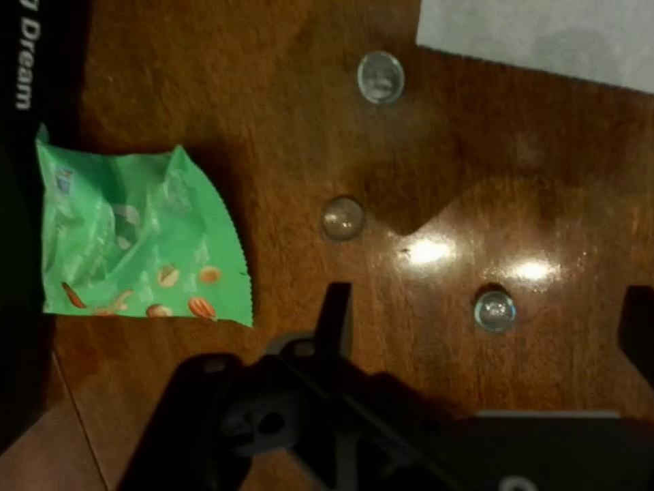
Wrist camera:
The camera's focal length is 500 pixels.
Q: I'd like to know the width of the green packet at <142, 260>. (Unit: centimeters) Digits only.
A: 7.8
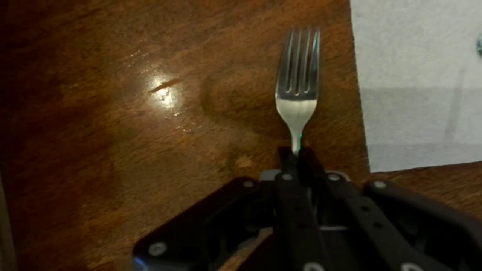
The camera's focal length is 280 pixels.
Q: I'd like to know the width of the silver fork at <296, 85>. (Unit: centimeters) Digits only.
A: 2.4
